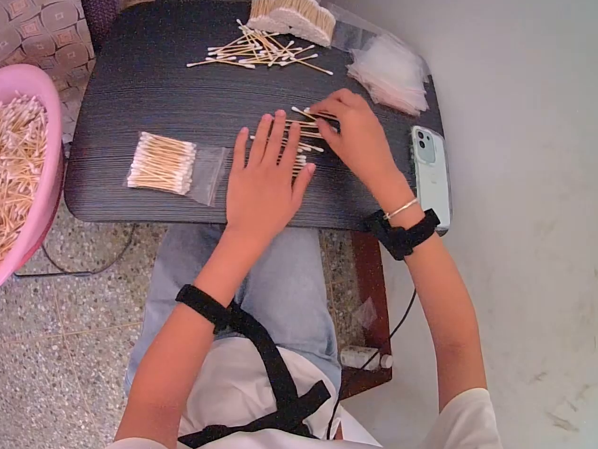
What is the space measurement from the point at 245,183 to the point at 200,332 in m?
0.172

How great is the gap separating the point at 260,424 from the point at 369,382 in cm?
53.3

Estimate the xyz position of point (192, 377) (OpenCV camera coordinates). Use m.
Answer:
(-0.112, 0.161, 0.262)

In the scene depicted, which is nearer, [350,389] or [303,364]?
[303,364]

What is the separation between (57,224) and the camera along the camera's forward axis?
65.4 centimetres

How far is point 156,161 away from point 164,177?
0.076 feet

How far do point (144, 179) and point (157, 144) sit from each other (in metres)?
0.045

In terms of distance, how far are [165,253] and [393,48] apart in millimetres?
560

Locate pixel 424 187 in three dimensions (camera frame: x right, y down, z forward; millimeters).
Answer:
(197, -62, 424)

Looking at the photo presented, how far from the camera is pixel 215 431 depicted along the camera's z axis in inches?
11.12

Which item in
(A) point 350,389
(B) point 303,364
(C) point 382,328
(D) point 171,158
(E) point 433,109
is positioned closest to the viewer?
(D) point 171,158

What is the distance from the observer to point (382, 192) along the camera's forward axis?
32.1 cm

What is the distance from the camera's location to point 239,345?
1.212ft

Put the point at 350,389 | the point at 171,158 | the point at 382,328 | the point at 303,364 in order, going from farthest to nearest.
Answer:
the point at 382,328 → the point at 350,389 → the point at 303,364 → the point at 171,158

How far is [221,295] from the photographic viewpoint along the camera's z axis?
29.1 cm

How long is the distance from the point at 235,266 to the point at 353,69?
0.350 m

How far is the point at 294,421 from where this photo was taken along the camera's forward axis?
30.5cm

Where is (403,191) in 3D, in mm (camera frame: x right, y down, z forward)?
(119, -39, 317)

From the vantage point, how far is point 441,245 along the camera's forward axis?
1.020ft

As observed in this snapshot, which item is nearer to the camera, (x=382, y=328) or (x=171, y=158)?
(x=171, y=158)

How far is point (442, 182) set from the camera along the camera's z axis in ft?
1.440

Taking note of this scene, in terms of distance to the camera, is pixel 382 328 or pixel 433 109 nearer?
pixel 433 109

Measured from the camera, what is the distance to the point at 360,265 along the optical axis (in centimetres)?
89.2
